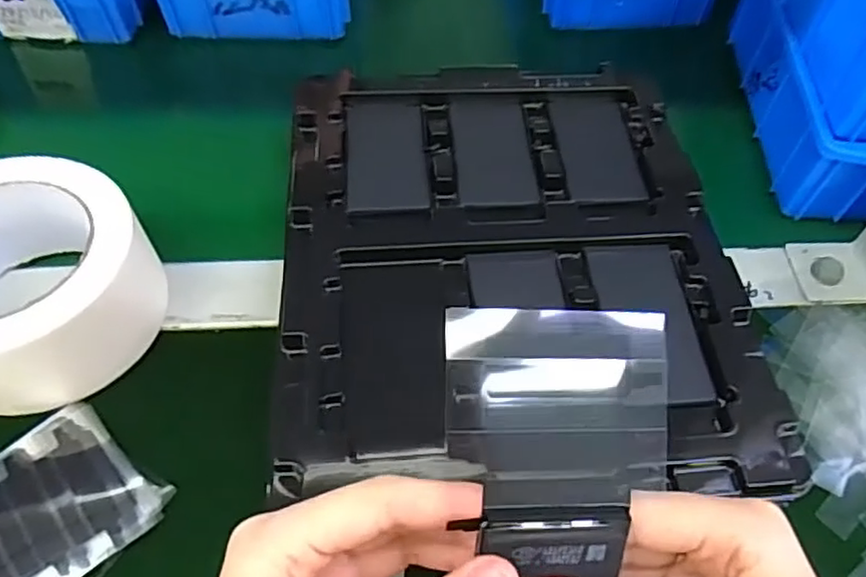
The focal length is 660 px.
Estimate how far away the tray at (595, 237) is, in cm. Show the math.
Endpoints: (270, 439), (801, 439)
Actual size ≈ 28.0 cm
Size in pixels = 801 - 270 = 531 px
Depth = focal length · actual size / size in pixels = 660 · 28.0 / 531 = 34.8 cm
